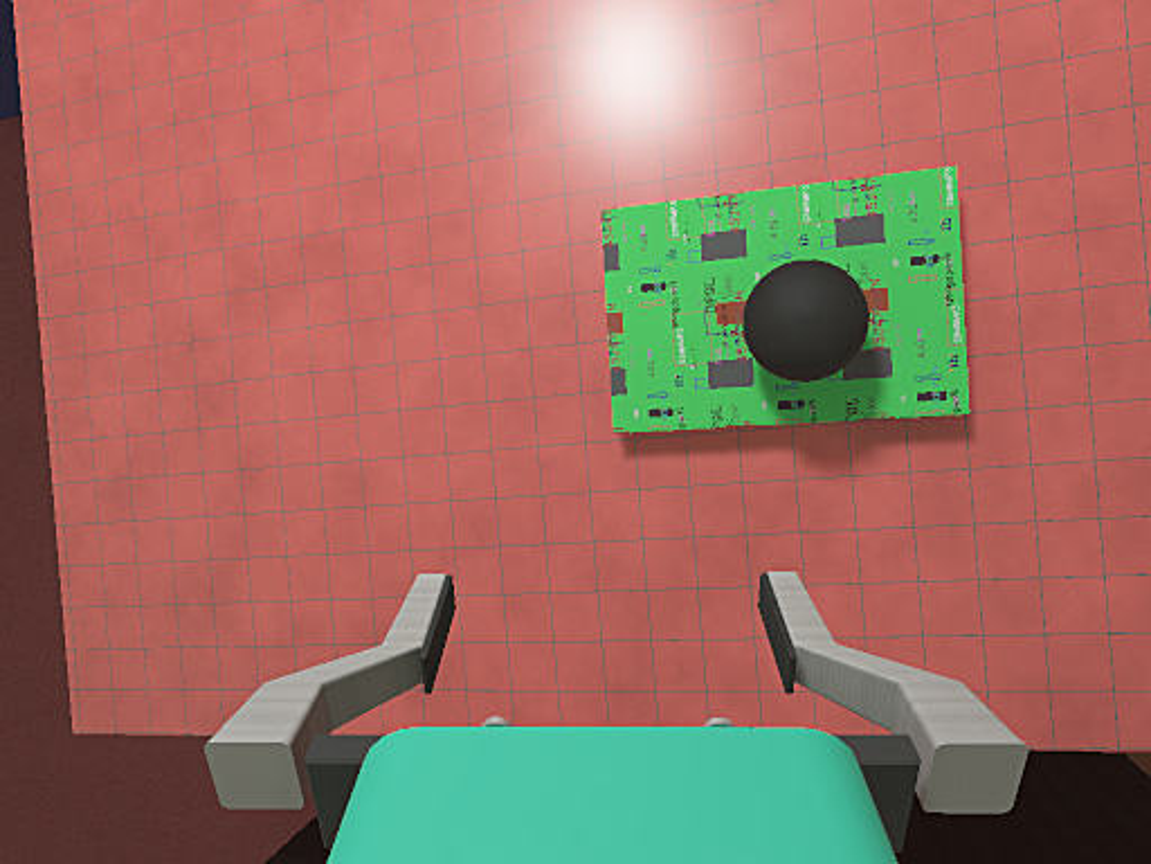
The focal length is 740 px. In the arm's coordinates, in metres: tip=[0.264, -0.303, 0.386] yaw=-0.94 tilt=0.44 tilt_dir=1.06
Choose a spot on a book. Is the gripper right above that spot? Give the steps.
Book: at (713, 266)
Spot straight below the gripper: (697, 479)
Gap right in the image ≈ 0.013 m
Gap up in the image ≈ 0.132 m
Image right, in the arm's axes = (cos(yaw), sin(yaw)) = (cos(-0.94), sin(-0.94)) = (0.590, -0.808)
Image up, in the arm's axes = (-sin(yaw), cos(yaw)) = (0.808, 0.590)
Move = gap right × image right + gap up × image up = 0.013 × (0.590, -0.808) + 0.132 × (0.808, 0.590) = (0.114, 0.067) m
Target = tip + move = (0.264, -0.303) + (0.114, 0.067) = (0.378, -0.236) m
Distance to move = √(0.114² + 0.067²) = 0.132 m
Lined up (within 0.02 m)? 0.132 ≥ 0.02, so no
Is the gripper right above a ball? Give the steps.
Ball: at (805, 320)
Spot straight below the gripper: (697, 479)
Gap right in the image ≈ 0.061 m
Gap up in the image ≈ 0.088 m
Image right, in the arm's axes = (cos(yaw), sin(yaw)) = (cos(-0.94), sin(-0.94)) = (0.590, -0.808)
Image up, in the arm's axes = (-sin(yaw), cos(yaw)) = (0.808, 0.590)
Move = gap right × image right + gap up × image up = 0.061 × (0.590, -0.808) + 0.088 × (0.808, 0.590) = (0.107, 0.003) m
Target = tip + move = (0.264, -0.303) + (0.107, 0.003) = (0.371, -0.300) m
Distance to move = √(0.107² + 0.003²) = 0.107 m
Lined up (within 0.02 m)? 0.107 ≥ 0.02, so no
